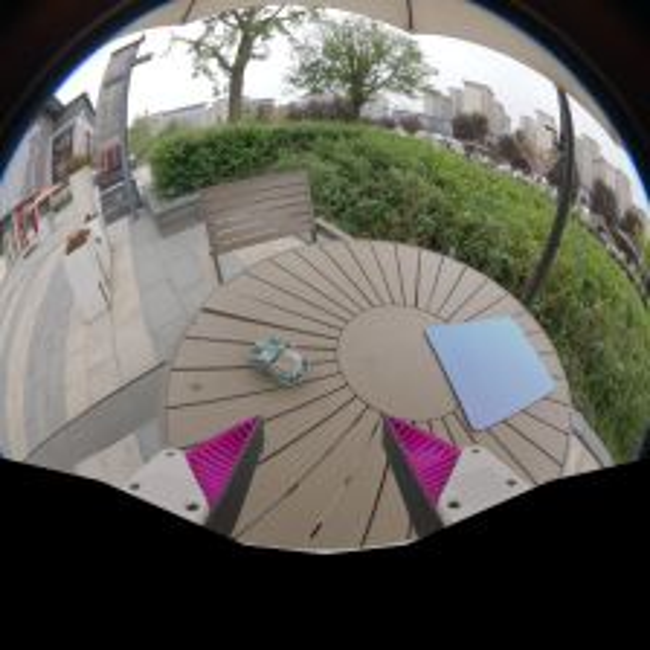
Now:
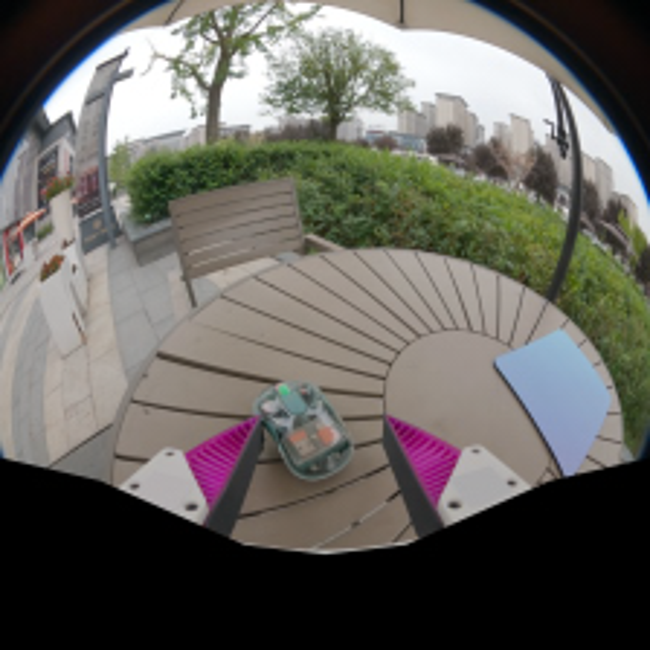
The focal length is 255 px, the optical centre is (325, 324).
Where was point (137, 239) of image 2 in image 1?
[161, 213]
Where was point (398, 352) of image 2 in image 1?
[354, 316]
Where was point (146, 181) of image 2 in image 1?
[170, 158]
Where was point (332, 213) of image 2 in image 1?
[348, 194]
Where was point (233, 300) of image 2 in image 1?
[253, 275]
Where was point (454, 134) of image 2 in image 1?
[479, 122]
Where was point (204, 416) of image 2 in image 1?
[232, 344]
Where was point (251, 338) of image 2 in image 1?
[263, 301]
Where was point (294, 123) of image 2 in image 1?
[318, 100]
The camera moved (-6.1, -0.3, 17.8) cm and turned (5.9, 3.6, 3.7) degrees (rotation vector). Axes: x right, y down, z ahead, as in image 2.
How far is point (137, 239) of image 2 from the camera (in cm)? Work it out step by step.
Match in image 1: (161, 213)
Lens distortion: too large to triangulate
Depth by eye ~ 206.5 cm
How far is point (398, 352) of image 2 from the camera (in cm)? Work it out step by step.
Match in image 1: (354, 316)
Lens distortion: small
With the camera's turn undone = (354, 316) rotated by (-5.9, -3.6, -3.7) degrees = (338, 341)
Shift in x = 338 - 398 = -60 px
Pixels from centre = 338 - 325 = 13 px
Depth = (focal length * move right - pixels from centre * move ahead) / shift = (255 * (-6.1) - 13 * 17.8) / (-60) = (-1555.5 - 231.4) / (-60) = -1786.9 / (-60) = 29.8 cm
